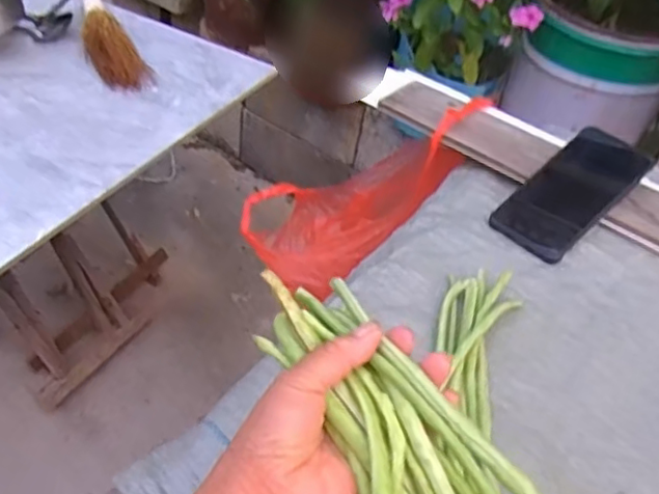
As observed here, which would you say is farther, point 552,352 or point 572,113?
point 572,113

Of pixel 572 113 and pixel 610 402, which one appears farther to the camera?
pixel 572 113

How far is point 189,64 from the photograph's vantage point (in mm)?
1286

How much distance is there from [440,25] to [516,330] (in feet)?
2.708

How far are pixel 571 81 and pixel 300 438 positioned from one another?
1.084 metres

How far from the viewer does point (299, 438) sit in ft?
1.078

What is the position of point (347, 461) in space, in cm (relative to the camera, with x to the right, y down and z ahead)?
(0.9, 11.3, 34.4)

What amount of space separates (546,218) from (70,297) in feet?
3.862

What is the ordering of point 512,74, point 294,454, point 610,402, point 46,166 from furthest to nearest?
point 512,74 → point 46,166 → point 610,402 → point 294,454

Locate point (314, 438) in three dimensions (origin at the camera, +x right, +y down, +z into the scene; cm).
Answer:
(-0.8, 9.9, 33.6)

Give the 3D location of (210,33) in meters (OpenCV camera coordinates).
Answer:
(-0.318, -0.561, 1.748)

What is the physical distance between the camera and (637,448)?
52.7 centimetres

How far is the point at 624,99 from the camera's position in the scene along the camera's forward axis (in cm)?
125.3

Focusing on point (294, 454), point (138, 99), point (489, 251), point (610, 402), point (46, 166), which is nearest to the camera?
point (294, 454)

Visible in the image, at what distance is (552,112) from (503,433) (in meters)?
0.912

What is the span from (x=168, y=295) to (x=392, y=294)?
1.029 meters

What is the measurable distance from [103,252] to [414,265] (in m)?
1.139

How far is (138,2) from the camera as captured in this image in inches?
82.86

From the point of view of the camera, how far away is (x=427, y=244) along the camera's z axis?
65.7 cm

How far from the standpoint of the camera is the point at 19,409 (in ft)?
4.047

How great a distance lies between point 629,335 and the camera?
60.3 centimetres

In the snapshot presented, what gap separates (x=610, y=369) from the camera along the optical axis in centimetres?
57.5
